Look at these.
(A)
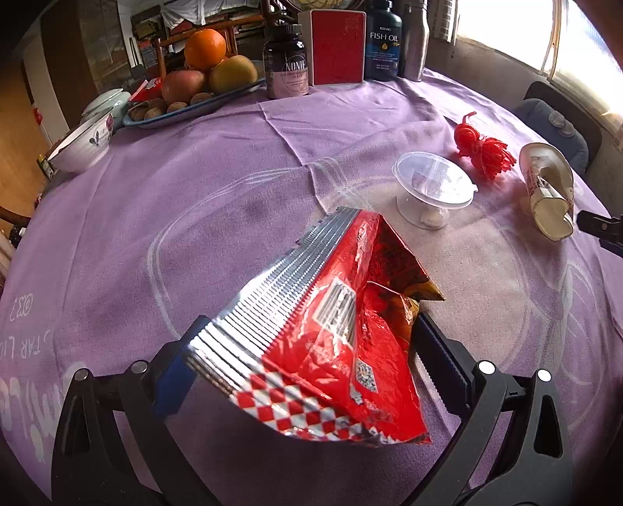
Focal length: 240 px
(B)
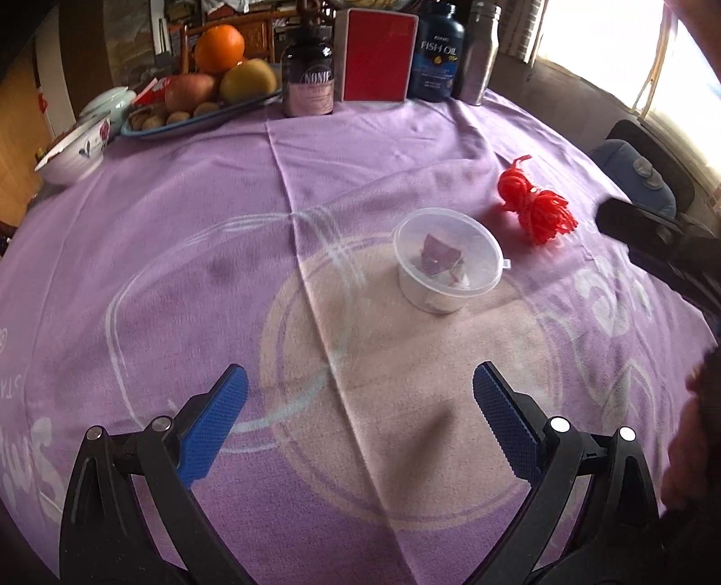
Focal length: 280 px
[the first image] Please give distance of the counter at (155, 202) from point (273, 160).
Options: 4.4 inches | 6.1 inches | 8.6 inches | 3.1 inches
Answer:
4.4 inches
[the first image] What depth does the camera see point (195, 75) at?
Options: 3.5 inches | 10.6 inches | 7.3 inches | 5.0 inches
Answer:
10.6 inches
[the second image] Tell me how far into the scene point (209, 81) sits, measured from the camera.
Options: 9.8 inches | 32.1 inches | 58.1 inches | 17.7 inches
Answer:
9.8 inches
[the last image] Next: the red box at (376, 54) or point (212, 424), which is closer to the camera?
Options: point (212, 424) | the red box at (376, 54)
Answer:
point (212, 424)
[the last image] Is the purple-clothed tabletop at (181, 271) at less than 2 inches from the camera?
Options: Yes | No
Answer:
No
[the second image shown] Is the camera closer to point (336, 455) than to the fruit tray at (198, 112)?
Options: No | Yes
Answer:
Yes
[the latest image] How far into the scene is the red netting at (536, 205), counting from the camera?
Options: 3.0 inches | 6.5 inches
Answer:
6.5 inches
